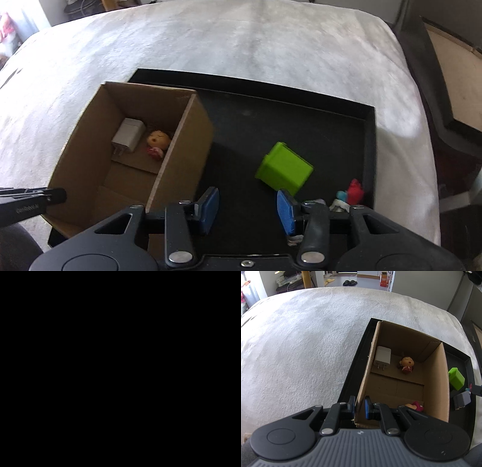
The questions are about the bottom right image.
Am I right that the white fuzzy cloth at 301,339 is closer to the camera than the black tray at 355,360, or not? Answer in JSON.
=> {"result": false}
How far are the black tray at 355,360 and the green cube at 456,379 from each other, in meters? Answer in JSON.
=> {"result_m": 0.270}
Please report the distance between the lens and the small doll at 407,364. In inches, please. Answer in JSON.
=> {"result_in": 9.3}
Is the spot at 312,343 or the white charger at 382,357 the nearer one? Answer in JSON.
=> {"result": "white charger at 382,357"}
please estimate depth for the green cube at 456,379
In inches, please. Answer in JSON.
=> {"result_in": 8.3}
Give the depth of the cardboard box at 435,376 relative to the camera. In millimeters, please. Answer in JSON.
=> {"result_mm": 195}
